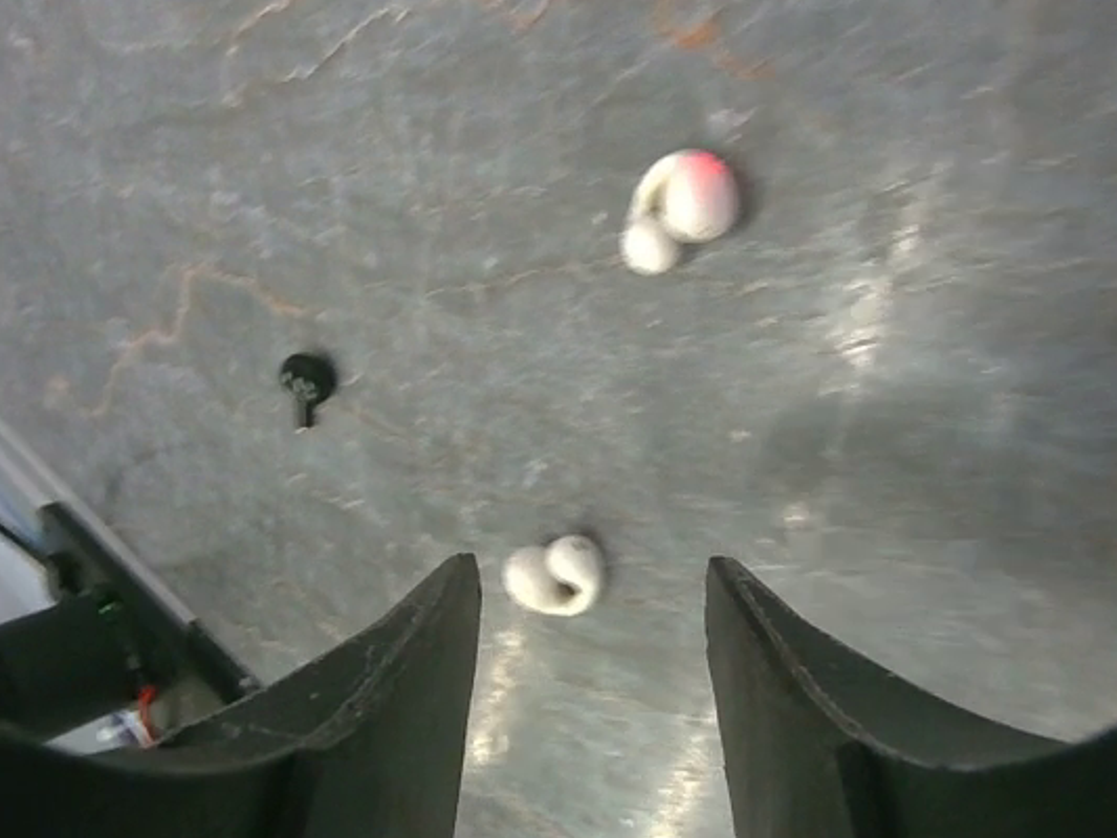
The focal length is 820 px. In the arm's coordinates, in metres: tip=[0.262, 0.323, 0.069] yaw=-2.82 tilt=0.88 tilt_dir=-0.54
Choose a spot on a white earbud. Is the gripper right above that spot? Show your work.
White earbud: at (554, 579)
Where the gripper would land: (746, 500)
Offset right in the image: about -0.056 m
Offset up in the image: about -0.032 m
Image right, in the arm's axes = (cos(yaw), sin(yaw)) = (cos(-2.82), sin(-2.82)) = (-0.949, -0.316)
Image up, in the arm's axes = (-sin(yaw), cos(yaw)) = (0.316, -0.949)
Move = offset right * image right + offset up * image up = -0.056 * (-0.949, -0.316) + (-0.032) * (0.316, -0.949) = (0.043, 0.048) m
New position = tip + move = (0.262, 0.323) + (0.043, 0.048) = (0.305, 0.371) m
Distance to move = sqrt(0.043^2 + 0.048^2) = 0.064 m
Lined up (within 0.02 m)? 0.064 >= 0.02, so no
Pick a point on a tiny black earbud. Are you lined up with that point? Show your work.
Tiny black earbud: at (307, 373)
Where the gripper would land: (746, 500)
Offset right in the image: about -0.160 m
Offset up in the image: about 0.019 m
Image right, in the arm's axes = (cos(yaw), sin(yaw)) = (cos(-2.82), sin(-2.82)) = (-0.949, -0.316)
Image up, in the arm's axes = (-sin(yaw), cos(yaw)) = (0.316, -0.949)
Move = offset right * image right + offset up * image up = -0.160 * (-0.949, -0.316) + 0.019 * (0.316, -0.949) = (0.158, 0.033) m
New position = tip + move = (0.262, 0.323) + (0.158, 0.033) = (0.420, 0.356) m
Distance to move = sqrt(0.158^2 + 0.033^2) = 0.161 m
Lined up (within 0.02 m)? 0.161 >= 0.02, so no
